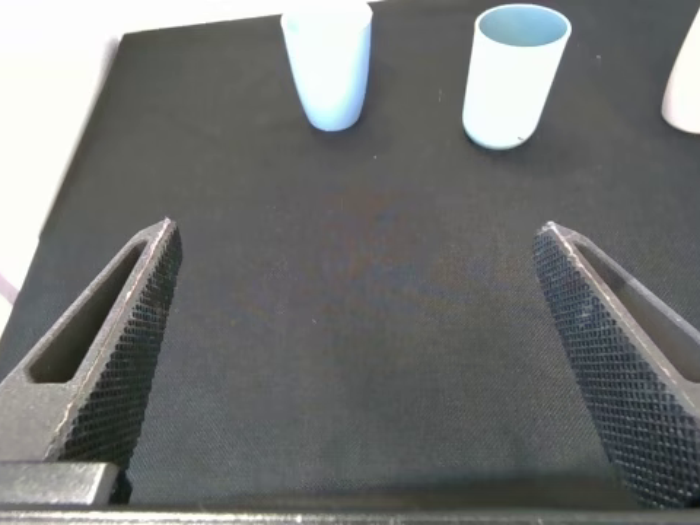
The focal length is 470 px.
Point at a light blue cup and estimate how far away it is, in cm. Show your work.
Position in the image: (330, 85)
Opposite edges: (290, 65), (368, 65)
Span in the image = 368 − 290 = 78 px
Actual span ≈ 6.9 cm
Distance from the camera = focal length × actual span / span in the image = 470 × 6.9 / 78 = 41.6 cm
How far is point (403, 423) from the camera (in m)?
0.280
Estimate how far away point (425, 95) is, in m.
0.493
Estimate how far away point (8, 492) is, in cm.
6.2
